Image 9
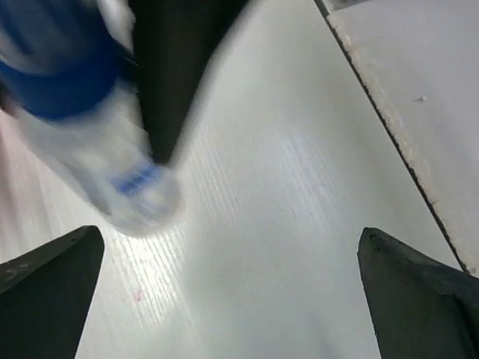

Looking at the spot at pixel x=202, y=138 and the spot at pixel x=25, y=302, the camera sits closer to the spot at pixel x=25, y=302.
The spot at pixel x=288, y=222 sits 14.4 in from the camera.
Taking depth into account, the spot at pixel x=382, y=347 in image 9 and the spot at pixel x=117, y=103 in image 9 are 4.0 in apart.
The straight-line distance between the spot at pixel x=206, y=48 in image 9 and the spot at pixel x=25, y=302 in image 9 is 2.8 in.
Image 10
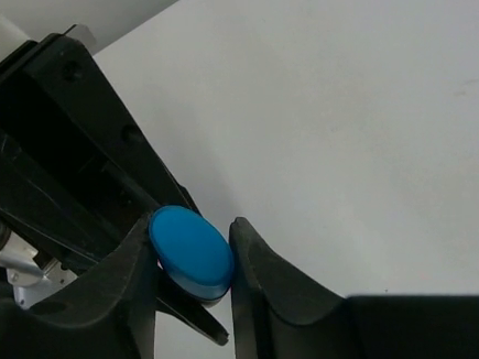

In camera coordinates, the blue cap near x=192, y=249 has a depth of 4.7 in.
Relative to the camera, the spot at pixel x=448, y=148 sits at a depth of 16.9 in.
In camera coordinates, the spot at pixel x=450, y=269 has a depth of 15.4 in.
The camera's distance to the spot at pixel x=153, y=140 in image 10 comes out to 21.5 in.
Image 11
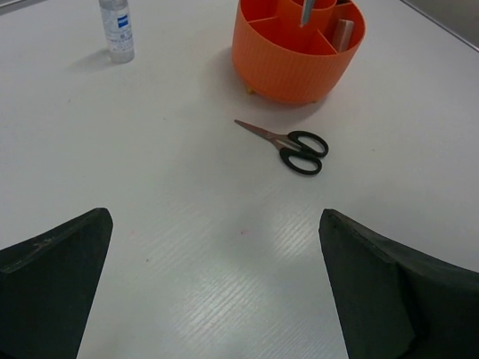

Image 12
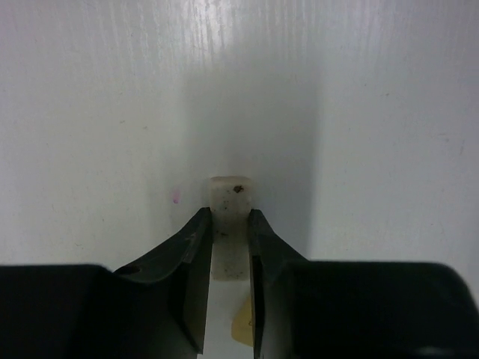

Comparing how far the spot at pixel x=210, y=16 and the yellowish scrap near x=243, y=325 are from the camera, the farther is the yellowish scrap near x=243, y=325.
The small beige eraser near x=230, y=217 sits 5.7 in from the camera.
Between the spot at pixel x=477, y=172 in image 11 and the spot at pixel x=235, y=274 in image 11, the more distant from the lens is the spot at pixel x=477, y=172 in image 11.
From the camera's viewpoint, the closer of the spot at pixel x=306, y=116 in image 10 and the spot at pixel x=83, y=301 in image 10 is the spot at pixel x=83, y=301 in image 10.
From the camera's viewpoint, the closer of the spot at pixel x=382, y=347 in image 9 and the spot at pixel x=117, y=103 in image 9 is the spot at pixel x=117, y=103 in image 9.
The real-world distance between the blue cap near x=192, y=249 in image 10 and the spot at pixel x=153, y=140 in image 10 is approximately 17.5 in.
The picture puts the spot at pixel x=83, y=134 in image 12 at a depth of 5.3 in.
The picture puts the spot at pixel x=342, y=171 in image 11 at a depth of 16.1 in.
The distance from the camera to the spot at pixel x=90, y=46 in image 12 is 4.8 in.
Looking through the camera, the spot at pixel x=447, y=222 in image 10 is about 16.0 in away.
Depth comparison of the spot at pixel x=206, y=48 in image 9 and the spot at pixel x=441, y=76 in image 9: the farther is the spot at pixel x=441, y=76 in image 9.
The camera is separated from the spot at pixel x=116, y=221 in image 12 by 6.0 in.
